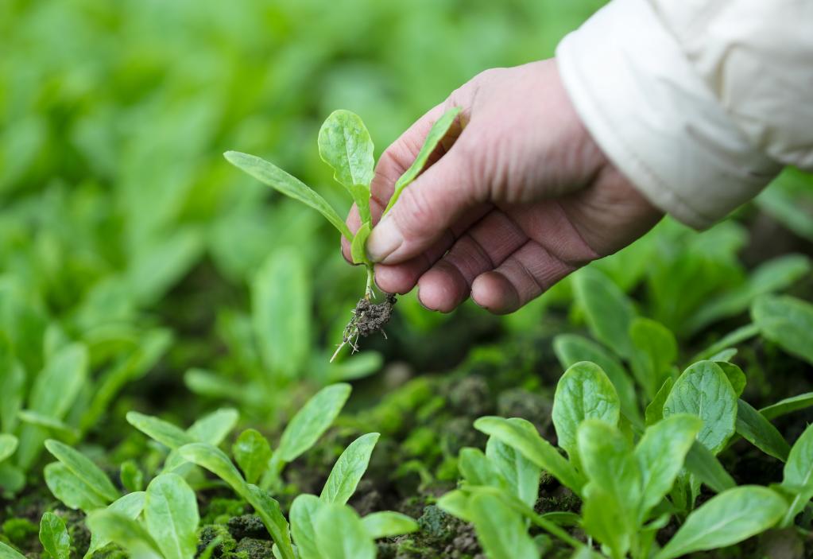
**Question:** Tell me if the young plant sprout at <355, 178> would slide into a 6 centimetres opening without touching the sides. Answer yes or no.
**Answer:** no

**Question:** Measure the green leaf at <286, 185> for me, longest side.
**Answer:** 5.8 centimetres

